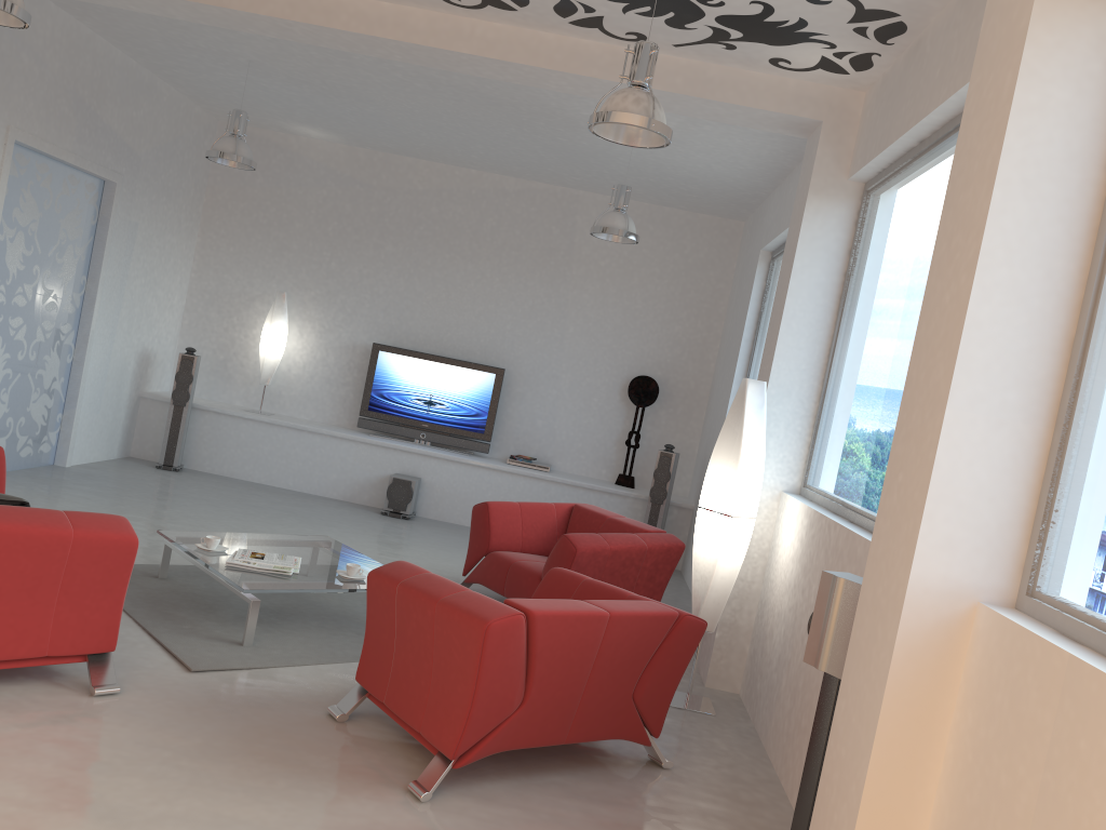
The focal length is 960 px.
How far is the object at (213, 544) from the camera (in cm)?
522.9
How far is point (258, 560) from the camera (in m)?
5.13
